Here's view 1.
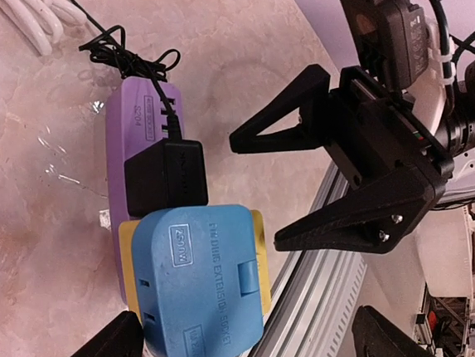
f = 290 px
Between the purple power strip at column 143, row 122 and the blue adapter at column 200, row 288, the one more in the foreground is the blue adapter.
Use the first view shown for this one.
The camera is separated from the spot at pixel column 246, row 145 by 188 mm.
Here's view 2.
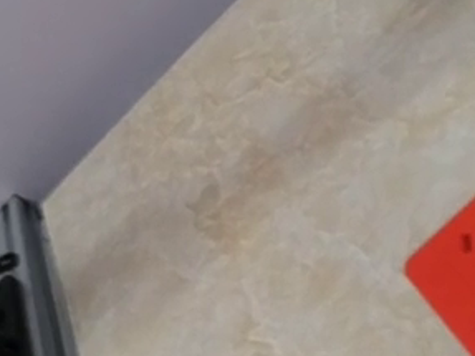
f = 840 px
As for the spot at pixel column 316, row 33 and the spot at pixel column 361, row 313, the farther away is the spot at pixel column 316, row 33.
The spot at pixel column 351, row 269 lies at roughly 431 mm from the camera.
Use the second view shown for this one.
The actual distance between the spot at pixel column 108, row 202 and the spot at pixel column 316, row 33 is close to 204 mm.
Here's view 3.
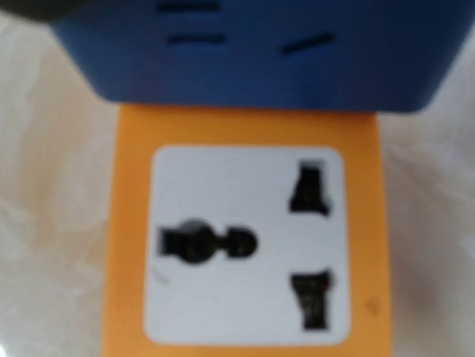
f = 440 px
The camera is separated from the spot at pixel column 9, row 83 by 131 mm.
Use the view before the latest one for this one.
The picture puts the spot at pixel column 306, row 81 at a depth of 556 mm.
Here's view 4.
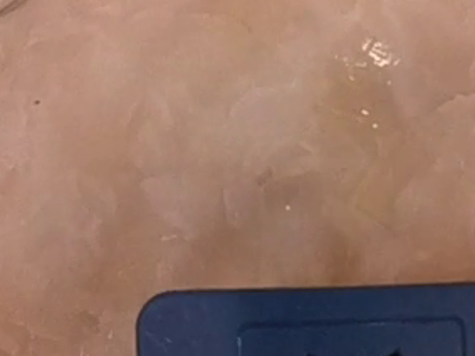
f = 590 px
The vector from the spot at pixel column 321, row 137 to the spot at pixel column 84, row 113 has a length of 76 mm.
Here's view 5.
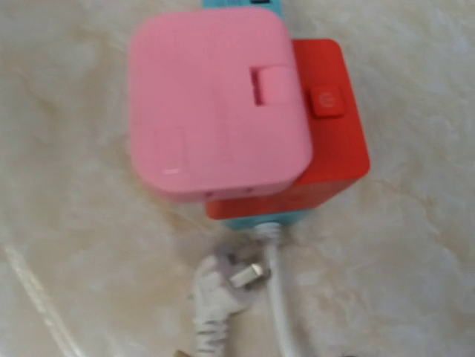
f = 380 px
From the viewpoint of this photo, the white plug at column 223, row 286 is 173 mm away.
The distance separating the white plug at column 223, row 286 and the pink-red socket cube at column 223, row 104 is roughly 93 mm.
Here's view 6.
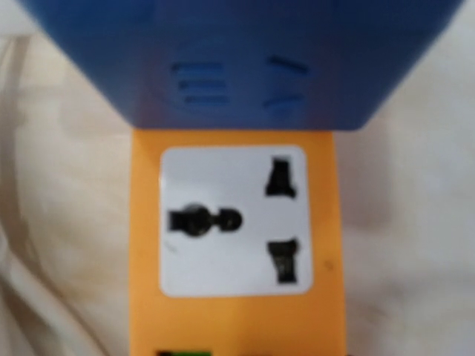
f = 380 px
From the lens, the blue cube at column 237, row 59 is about 54 mm away.
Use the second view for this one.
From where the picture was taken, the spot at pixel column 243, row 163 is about 551 mm away.
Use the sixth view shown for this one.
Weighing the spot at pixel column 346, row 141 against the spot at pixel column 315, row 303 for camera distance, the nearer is the spot at pixel column 315, row 303.
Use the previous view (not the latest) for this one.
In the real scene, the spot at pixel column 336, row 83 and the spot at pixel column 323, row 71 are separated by 7 mm, point to point.
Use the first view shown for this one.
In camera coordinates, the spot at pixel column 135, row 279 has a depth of 95 mm.
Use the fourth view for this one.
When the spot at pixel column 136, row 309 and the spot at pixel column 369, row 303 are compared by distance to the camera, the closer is the spot at pixel column 369, row 303.
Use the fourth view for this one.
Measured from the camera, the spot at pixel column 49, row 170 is 184 mm away.
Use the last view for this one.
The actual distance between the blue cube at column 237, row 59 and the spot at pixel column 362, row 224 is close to 78 mm.
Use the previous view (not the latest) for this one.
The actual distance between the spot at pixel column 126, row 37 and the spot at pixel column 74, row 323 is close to 186 mm.
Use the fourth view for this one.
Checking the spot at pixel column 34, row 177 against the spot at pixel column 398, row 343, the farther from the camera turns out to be the spot at pixel column 34, row 177.
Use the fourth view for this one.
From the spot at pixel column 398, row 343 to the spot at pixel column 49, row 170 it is 139 mm.
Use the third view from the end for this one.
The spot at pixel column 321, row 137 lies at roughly 179 mm from the camera.
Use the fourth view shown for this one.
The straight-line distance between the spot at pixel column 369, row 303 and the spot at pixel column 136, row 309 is 109 mm.
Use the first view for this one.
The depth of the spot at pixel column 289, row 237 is 142 mm.
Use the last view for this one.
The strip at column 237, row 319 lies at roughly 82 mm from the camera.
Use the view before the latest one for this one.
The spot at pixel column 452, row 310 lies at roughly 204 mm from the camera.
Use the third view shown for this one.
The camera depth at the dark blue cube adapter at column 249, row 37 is 54 mm.
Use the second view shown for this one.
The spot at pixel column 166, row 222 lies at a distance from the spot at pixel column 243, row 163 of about 69 mm.
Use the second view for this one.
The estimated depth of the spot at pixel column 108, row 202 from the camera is 646 mm.
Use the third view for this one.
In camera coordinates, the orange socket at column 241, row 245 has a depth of 71 mm.
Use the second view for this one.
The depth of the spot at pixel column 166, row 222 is 573 mm.
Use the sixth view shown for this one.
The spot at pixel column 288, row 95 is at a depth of 67 mm.
